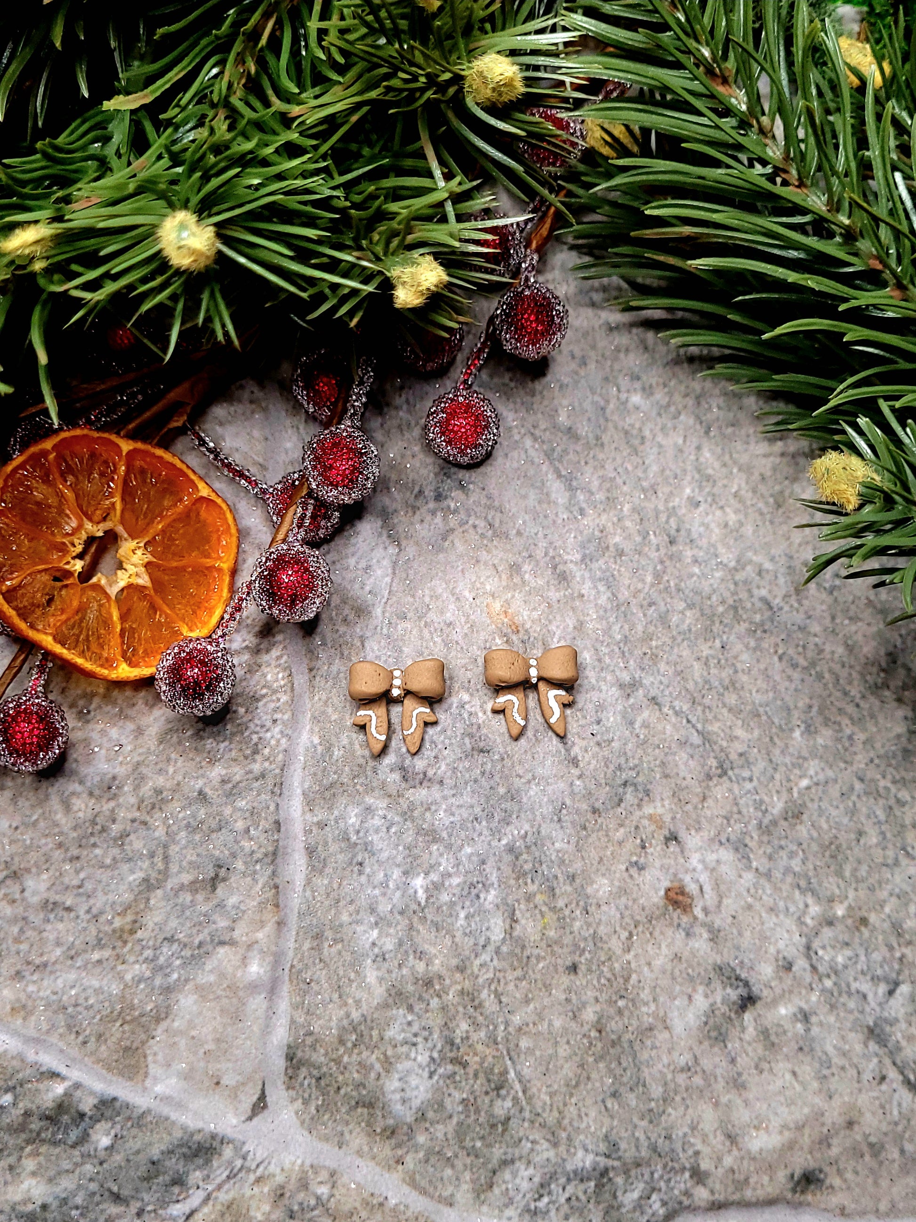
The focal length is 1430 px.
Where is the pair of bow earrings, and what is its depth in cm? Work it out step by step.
Location: (434, 687)
Edge pixels: (353, 699), (578, 677)
Size in the image = √((578 - 353)² + (699 - 677)²) = 226 px
Real size ≈ 4.7 cm
Distance from the camera = focal length · real size / size in the image = 1430 · 4.7 / 226 = 29.7 cm
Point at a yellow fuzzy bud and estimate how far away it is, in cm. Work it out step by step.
Location: (840, 478)
Edge pixels: (811, 465), (878, 483)
Size in the image = √((878 - 811)² + (483 - 465)²) = 69 px
Real size ≈ 1.2 cm
Distance from the camera = focal length · real size / size in the image = 1430 · 1.2 / 69 = 24.9 cm
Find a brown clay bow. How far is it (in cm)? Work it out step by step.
Location: (396, 688)
Edge pixels: (353, 719), (445, 678)
Size in the image = √((445 - 353)² + (719 - 678)²) = 101 px
Real size ≈ 2.1 cm
Distance from the camera = focal length · real size / size in the image = 1430 · 2.1 / 101 = 29.7 cm
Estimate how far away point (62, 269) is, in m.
0.257
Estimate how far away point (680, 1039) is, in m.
0.286
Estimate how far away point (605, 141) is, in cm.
28.7
